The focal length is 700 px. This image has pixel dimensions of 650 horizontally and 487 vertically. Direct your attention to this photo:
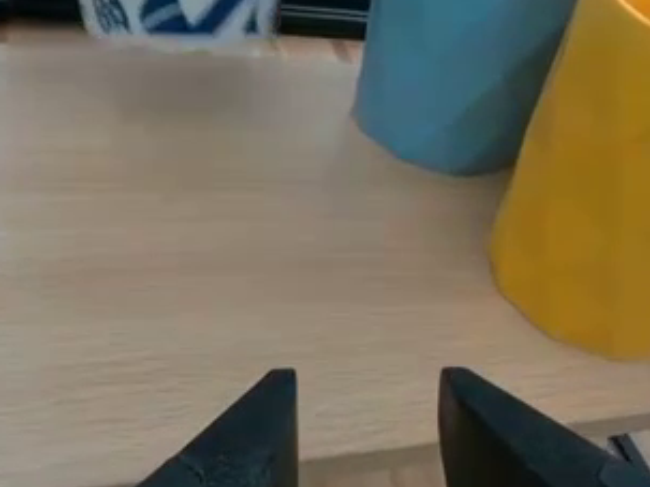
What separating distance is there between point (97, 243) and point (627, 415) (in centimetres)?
16.9

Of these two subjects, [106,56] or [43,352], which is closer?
[43,352]

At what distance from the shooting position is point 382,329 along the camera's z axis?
8.42 inches

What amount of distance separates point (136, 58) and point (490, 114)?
14.8 centimetres

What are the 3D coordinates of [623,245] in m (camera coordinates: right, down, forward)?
(0.082, 0.001, 0.193)

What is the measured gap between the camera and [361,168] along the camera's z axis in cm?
27.5

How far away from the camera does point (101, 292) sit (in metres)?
0.200

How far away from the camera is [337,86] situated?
0.317 m

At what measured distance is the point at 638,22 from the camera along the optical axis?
0.536ft

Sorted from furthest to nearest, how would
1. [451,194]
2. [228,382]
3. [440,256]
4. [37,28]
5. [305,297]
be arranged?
1. [37,28]
2. [451,194]
3. [440,256]
4. [305,297]
5. [228,382]

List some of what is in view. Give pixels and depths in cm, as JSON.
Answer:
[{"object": "blue mug", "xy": [475, 13], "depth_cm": 23.3}]

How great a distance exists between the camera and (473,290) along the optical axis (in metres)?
0.237

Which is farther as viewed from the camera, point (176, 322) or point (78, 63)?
point (78, 63)

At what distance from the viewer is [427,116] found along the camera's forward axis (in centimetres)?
26.5

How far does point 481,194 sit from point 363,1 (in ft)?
1.586

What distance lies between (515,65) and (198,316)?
0.457 feet

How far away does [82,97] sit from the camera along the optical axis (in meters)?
0.267

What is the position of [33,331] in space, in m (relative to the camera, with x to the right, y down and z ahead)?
(-0.079, 0.024, 0.185)
